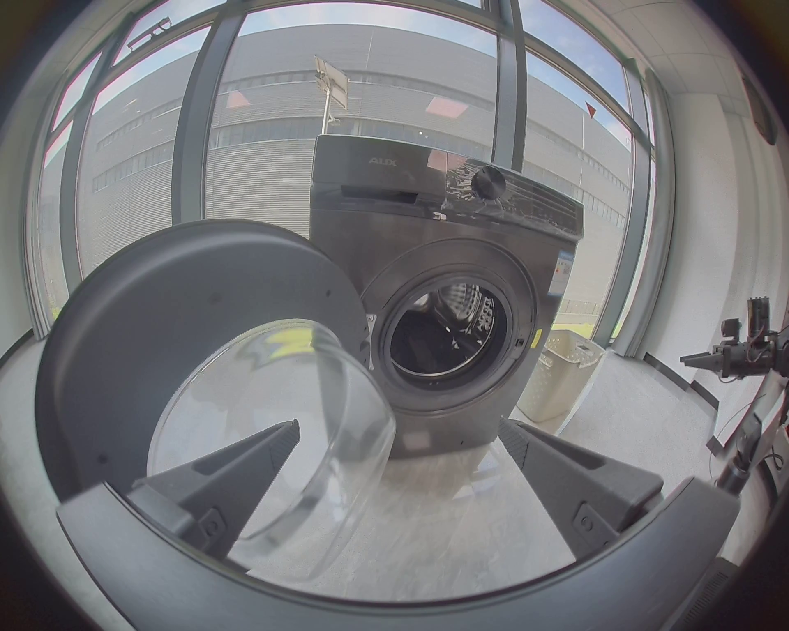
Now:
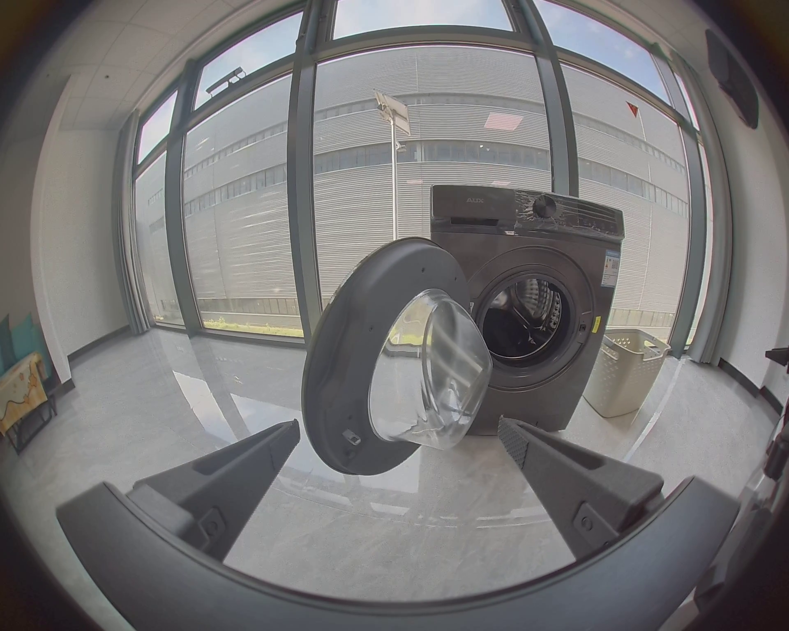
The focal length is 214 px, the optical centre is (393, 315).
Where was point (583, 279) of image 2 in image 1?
[528, 286]
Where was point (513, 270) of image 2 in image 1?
[436, 271]
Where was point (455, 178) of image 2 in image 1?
hidden
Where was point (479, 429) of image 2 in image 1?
[396, 453]
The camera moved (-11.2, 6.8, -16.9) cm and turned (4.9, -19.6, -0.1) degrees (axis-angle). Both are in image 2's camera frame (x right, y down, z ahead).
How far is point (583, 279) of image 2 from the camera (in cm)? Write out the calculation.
Same point in image 1: (528, 286)
Lens distortion: too large to triangulate
Depth ≈ 47.2 cm
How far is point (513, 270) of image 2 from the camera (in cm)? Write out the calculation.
Same point in image 1: (436, 271)
Lens distortion: too large to triangulate
Depth ≈ 50.9 cm
